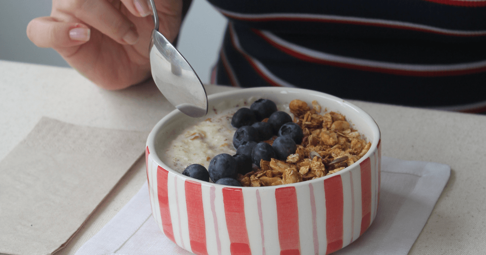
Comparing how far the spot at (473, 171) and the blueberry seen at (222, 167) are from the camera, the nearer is the blueberry seen at (222, 167).
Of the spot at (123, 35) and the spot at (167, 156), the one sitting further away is the spot at (123, 35).
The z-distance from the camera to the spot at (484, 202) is 38.7 centimetres.
